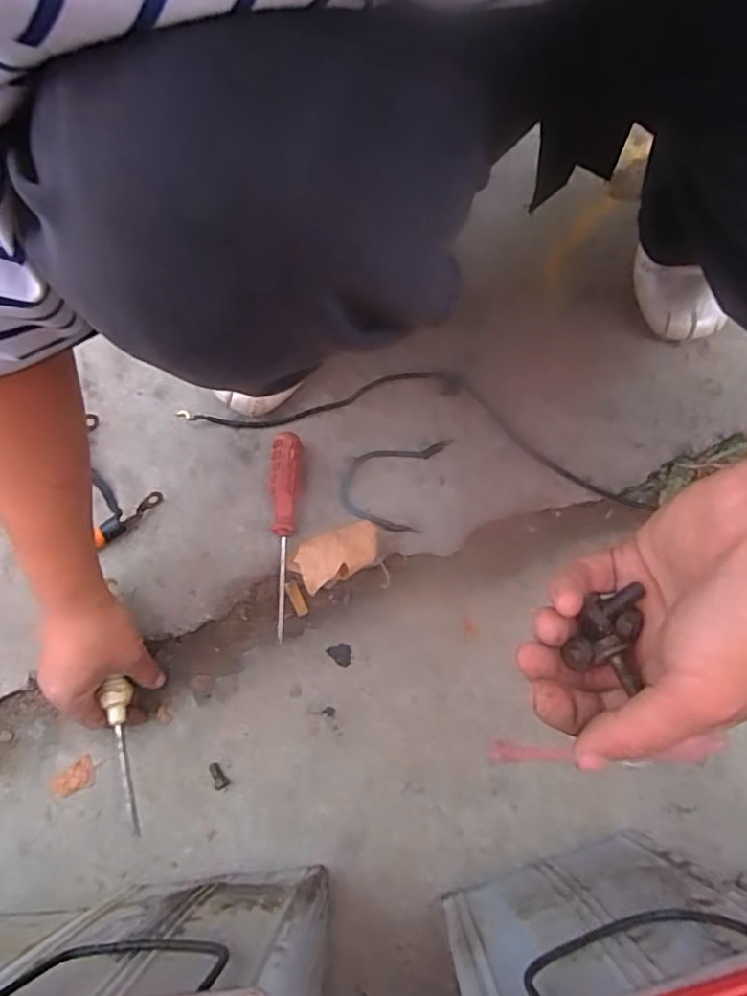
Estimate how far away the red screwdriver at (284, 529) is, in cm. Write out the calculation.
Edges: (282, 432), (282, 643)
Physical size parallel to the image plane ≈ 19.0 cm
Size in the image = 643 - 432 = 211 px
Focal length ≈ 610 px
Distance = focal length × physical size / size in the image = 610 × 19.0 / 211 = 54.9 cm
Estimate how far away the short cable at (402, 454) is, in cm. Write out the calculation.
Edges: (340, 503), (452, 441)
Physical size parallel to the image plane ≈ 11.8 cm
Size in the image = √((452 - 340)² + (503 - 441)²) = 128 px
Distance = focal length × physical size / size in the image = 610 × 11.8 / 128 = 56.2 cm
